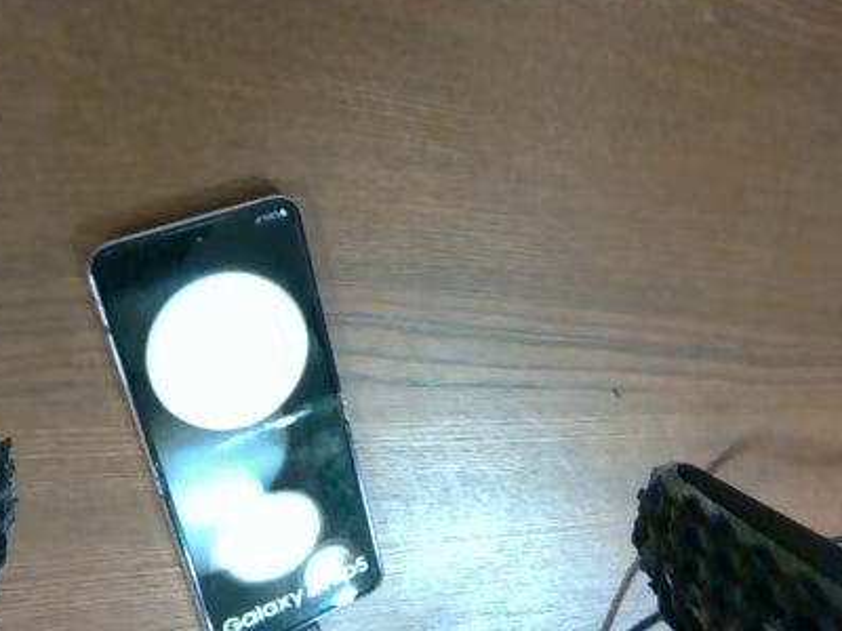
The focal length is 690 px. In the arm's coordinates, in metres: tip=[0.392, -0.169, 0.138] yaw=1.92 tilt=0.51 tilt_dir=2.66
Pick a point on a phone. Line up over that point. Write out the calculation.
Phone: at (201, 282)
Going straight down, the gripper lands at: (174, 306)
Gap right in the picture ≈ 0.009 m
Gap up in the picture ≈ 0.008 m
Picture right, in the arm's axes = (cos(yaw), sin(yaw)) = (cos(1.92), sin(1.92)) = (-0.342, 0.940)
Picture up, in the arm's axes = (-sin(yaw), cos(yaw)) = (-0.940, -0.342)
Move = gap right × picture right + gap up × picture up = 0.009 × (-0.342, 0.940) + 0.008 × (-0.940, -0.342) = (-0.011, 0.006) m
Goal = tip + move = (0.392, -0.169) + (-0.011, 0.006) = (0.381, -0.163) m
Distance to move = √((-0.011)² + 0.006²) = 0.013 m
Lined up already (within 0.02 m)? 0.013 < 0.02, so yes
